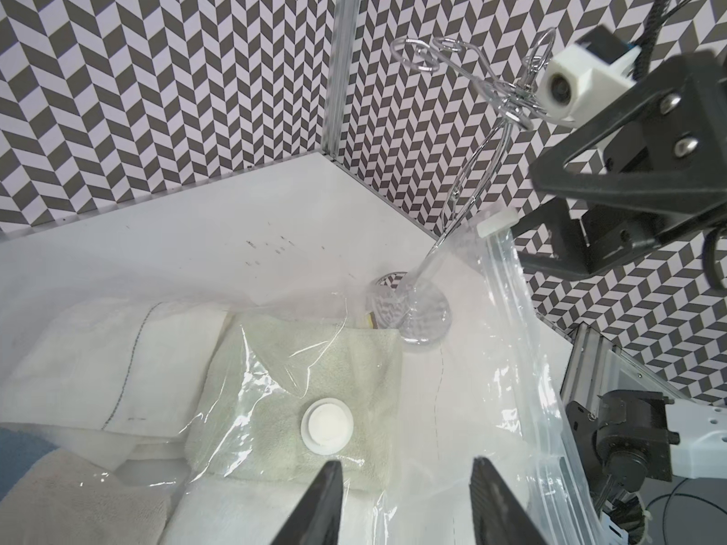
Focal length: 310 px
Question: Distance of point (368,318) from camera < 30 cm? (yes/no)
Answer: no

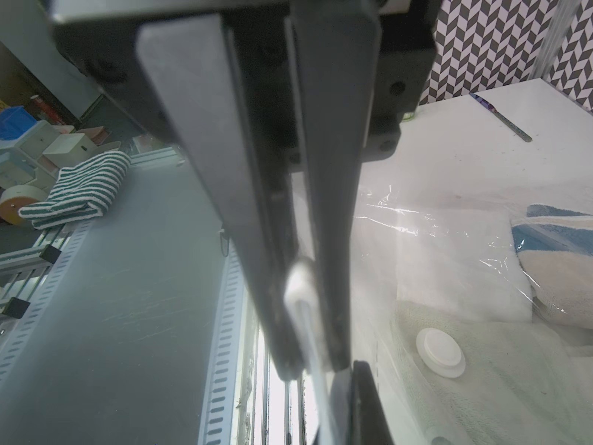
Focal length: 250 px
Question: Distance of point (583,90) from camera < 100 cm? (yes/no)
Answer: yes

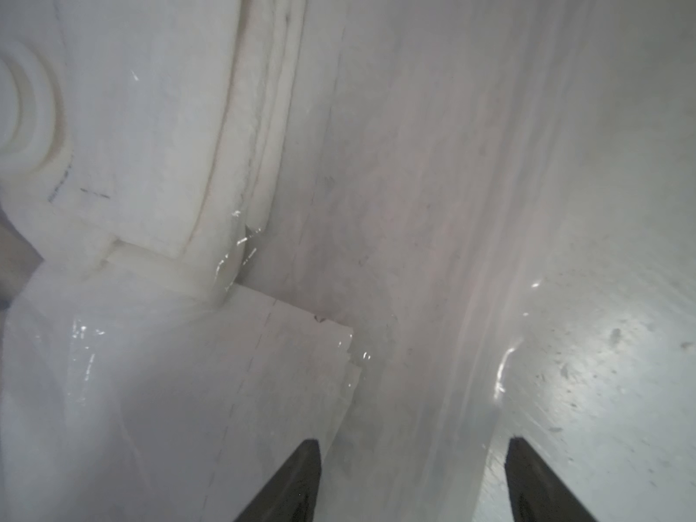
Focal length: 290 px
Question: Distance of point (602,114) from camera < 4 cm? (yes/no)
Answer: no

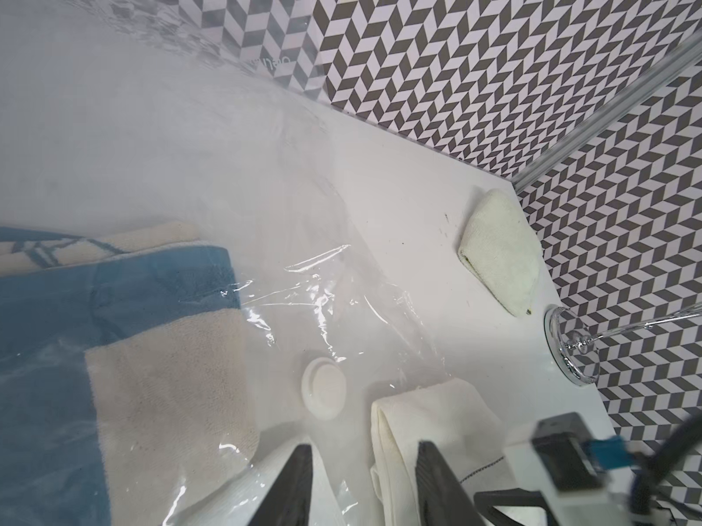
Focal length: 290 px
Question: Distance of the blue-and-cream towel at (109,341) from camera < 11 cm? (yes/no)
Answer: no

